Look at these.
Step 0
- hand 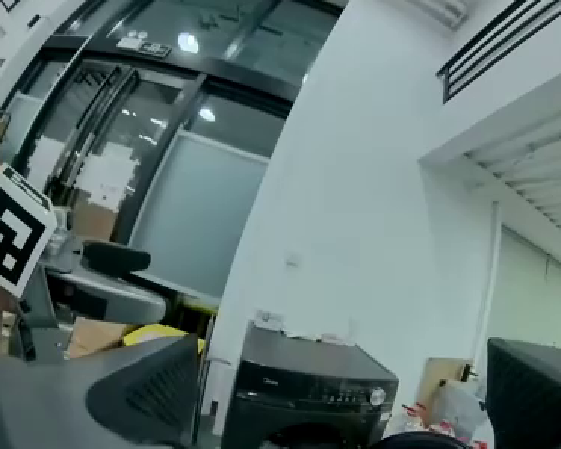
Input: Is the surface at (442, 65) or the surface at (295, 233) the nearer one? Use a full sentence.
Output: Looking at the surface at (442, 65) and the surface at (295, 233), what sits nearer the lens is the surface at (295, 233).
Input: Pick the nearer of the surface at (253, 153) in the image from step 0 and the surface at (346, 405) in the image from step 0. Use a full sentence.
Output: Of the surface at (253, 153) in the image from step 0 and the surface at (346, 405) in the image from step 0, nearest the camera position is the surface at (346, 405) in the image from step 0.
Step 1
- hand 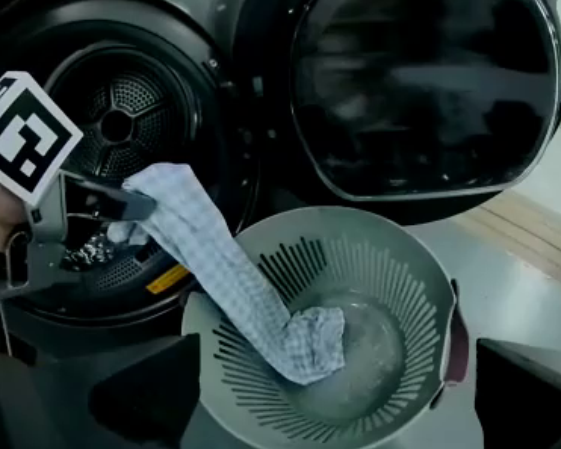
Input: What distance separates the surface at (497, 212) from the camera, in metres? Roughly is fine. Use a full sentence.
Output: From where the picture was taken, the surface at (497, 212) is about 0.7 metres away.
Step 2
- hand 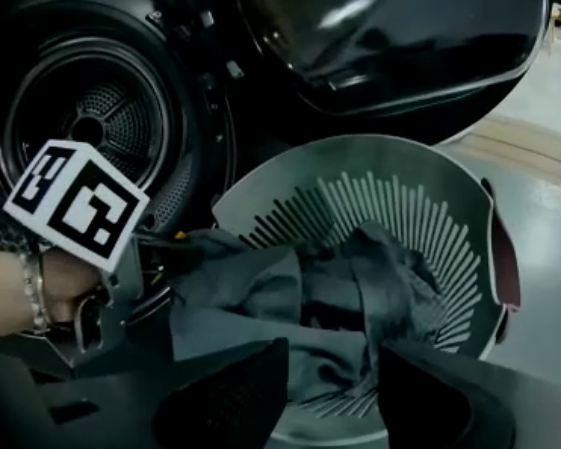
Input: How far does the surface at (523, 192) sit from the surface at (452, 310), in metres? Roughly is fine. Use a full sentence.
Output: The surface at (452, 310) and the surface at (523, 192) sit about 0.5 metres from each other.
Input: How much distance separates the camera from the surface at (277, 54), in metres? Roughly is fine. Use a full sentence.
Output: In camera coordinates, the surface at (277, 54) has a depth of 0.2 metres.
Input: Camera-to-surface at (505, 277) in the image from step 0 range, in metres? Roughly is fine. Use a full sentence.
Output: Relative to the camera, the surface at (505, 277) in the image from step 0 sits at a depth of 1.9 metres.
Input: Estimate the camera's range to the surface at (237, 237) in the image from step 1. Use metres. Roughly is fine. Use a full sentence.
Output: Relative to the camera, the surface at (237, 237) in the image from step 1 sits at a depth of 0.4 metres.
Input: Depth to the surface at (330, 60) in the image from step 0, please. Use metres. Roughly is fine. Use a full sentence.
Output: The camera is separated from the surface at (330, 60) in the image from step 0 by 1.9 metres.
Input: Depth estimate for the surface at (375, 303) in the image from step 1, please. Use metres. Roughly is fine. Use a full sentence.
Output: Judging by eye, the surface at (375, 303) in the image from step 1 is 0.5 metres from the camera.
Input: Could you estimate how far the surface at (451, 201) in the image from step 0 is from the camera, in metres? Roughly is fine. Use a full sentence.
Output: Measured from the camera, the surface at (451, 201) in the image from step 0 is 1.8 metres away.
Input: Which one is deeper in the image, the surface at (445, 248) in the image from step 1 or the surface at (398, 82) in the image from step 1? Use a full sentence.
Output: As for the surface at (398, 82) in the image from step 1 and the surface at (445, 248) in the image from step 1, the farther away is the surface at (445, 248) in the image from step 1.
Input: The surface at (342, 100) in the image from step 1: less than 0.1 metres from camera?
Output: no
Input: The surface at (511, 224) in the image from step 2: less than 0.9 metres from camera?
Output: yes
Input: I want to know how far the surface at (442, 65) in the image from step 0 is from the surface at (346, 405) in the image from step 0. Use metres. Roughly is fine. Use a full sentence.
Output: A straight line from the surface at (442, 65) in the image from step 0 to the surface at (346, 405) in the image from step 0 would be 3.5 metres long.
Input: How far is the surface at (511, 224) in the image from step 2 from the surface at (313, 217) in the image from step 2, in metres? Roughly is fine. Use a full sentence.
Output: The Euclidean distance from the surface at (511, 224) in the image from step 2 to the surface at (313, 217) in the image from step 2 measures 0.5 metres.
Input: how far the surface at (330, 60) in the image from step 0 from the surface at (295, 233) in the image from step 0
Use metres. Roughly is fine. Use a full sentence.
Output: A string stretched from the surface at (330, 60) in the image from step 0 to the surface at (295, 233) in the image from step 0 would measure 1.6 metres.
